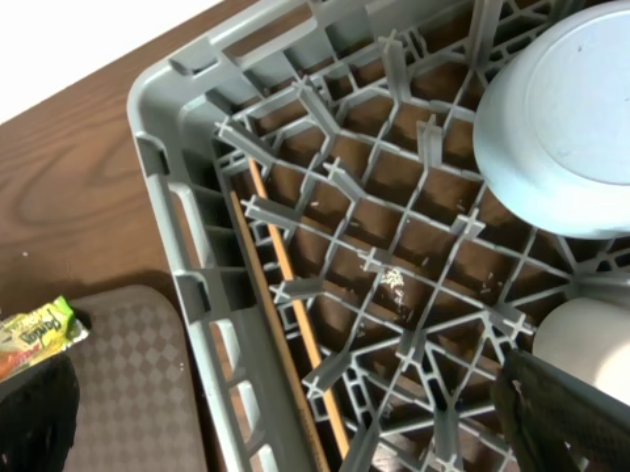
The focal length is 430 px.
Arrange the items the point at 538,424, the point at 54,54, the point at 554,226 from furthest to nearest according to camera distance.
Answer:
the point at 54,54 → the point at 554,226 → the point at 538,424

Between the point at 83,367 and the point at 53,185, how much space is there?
0.599 feet

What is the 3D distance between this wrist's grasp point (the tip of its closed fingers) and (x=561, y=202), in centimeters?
17.7

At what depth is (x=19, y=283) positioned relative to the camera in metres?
0.408

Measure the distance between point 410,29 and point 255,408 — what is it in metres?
0.274

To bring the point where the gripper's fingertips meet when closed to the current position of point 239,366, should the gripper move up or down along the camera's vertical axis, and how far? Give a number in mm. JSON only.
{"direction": "down", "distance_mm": 47}

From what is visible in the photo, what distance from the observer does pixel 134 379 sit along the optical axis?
36.0cm

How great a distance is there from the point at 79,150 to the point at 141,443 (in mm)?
280

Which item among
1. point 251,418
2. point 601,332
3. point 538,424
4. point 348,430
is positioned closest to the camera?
point 538,424

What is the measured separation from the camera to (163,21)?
14.38 inches

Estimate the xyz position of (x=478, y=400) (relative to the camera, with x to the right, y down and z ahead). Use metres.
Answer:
(0.103, 0.105, 0.280)

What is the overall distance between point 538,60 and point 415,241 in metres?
0.135

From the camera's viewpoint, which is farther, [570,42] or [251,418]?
[251,418]

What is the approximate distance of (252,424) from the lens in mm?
254

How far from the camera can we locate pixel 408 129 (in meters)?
0.308

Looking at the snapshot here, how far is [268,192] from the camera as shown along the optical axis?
13.36 inches

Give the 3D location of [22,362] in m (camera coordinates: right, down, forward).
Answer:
(-0.268, 0.116, 0.367)

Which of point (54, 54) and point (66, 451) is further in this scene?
point (54, 54)

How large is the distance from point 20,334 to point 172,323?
0.149 metres

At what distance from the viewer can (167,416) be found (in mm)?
348

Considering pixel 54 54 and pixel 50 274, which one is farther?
pixel 50 274

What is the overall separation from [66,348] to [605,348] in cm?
39.9

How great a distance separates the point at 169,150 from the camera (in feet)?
0.937

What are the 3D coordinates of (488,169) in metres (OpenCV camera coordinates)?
(0.095, -0.037, 0.243)

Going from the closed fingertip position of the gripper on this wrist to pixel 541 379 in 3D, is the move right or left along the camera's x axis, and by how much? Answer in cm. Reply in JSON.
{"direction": "right", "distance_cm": 5.1}

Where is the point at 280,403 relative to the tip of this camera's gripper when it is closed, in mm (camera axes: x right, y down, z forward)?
(-16, 79, 193)

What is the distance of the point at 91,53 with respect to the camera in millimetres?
376
